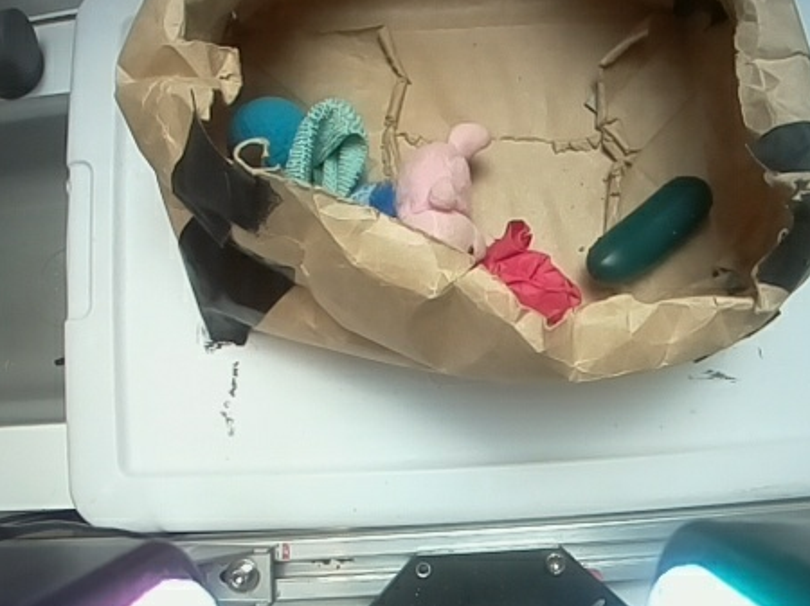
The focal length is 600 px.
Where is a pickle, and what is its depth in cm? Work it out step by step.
Position in the image: (650, 229)
Edges: (594, 279), (708, 186)
Span in pixels = sqrt((708 - 594)^2 + (279 - 186)^2) = 147 px
Physical span ≈ 7.2 cm
Depth = focal length * physical span / span in pixels = 600 * 7.2 / 147 = 29.4 cm
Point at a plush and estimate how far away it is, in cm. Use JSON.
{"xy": [443, 186], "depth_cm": 26.0}
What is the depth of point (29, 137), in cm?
31.0
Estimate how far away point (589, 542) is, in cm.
29.0
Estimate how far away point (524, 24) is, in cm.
30.5
